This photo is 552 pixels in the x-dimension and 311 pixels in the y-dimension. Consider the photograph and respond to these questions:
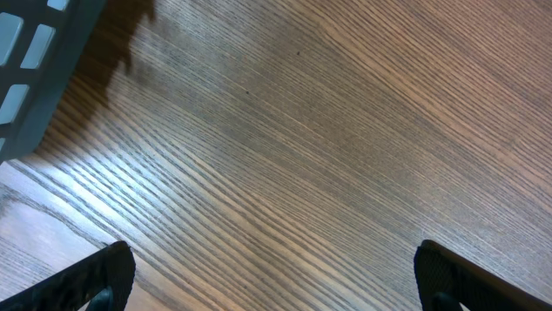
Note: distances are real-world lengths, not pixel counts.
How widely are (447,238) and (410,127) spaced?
9.3 cm

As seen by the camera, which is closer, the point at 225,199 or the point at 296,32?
the point at 296,32

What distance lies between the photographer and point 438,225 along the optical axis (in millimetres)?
217

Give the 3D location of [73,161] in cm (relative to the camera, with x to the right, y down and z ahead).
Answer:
(-16.0, 0.5, 22.1)

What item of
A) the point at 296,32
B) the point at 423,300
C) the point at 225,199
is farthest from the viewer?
the point at 225,199

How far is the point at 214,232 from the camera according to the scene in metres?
0.226

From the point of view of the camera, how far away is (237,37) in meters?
0.200

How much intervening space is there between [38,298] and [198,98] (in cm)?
16.5

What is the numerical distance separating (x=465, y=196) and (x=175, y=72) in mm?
236

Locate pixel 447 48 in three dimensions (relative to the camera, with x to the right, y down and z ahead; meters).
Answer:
(0.120, -0.075, 0.196)

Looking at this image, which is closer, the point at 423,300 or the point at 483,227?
the point at 423,300

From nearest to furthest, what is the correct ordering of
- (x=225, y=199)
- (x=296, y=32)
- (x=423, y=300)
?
(x=423, y=300) → (x=296, y=32) → (x=225, y=199)

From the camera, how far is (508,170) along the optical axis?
0.208 meters

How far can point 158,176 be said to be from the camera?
0.220 meters

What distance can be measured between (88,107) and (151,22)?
80 mm

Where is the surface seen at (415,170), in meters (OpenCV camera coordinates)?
(0.105, 0.011, 0.211)

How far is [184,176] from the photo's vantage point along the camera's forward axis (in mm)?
219

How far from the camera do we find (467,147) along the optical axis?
0.677 ft

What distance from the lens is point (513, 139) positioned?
0.204 metres

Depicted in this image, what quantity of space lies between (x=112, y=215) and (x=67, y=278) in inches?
7.04

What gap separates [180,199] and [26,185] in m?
0.127

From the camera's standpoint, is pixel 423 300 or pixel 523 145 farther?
pixel 523 145

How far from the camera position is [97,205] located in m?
0.226
